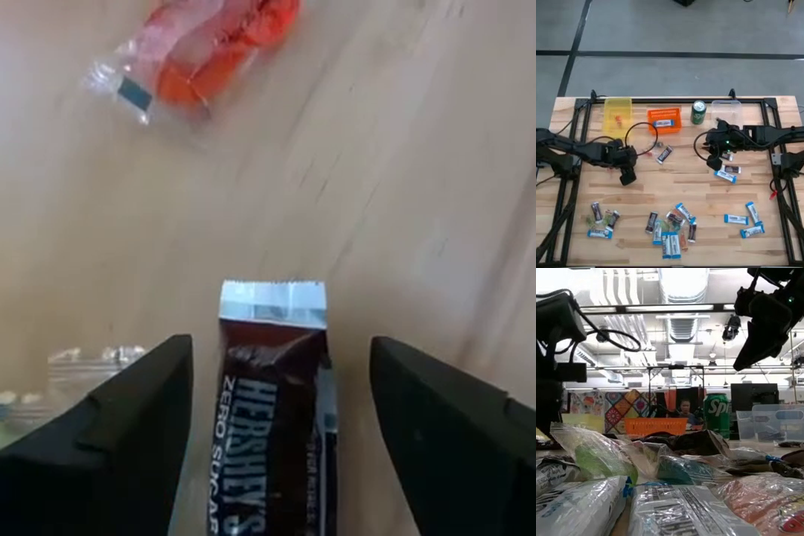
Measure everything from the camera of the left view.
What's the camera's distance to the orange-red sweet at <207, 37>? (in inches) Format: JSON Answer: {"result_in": 4.8}
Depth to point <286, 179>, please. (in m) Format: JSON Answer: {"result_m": 0.123}
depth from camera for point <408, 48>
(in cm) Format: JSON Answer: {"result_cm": 12.5}
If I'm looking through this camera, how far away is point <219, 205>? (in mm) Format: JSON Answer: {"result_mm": 124}
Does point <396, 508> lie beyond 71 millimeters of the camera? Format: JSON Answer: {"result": true}
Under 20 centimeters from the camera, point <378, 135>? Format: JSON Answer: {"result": true}
